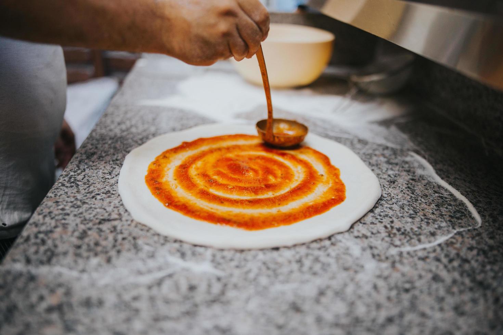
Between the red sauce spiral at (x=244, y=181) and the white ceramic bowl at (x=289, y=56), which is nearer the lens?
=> red sauce spiral
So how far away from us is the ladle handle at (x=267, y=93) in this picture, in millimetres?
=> 631
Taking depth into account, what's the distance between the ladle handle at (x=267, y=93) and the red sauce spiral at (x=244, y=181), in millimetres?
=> 149
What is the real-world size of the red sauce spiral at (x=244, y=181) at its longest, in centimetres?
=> 25.2
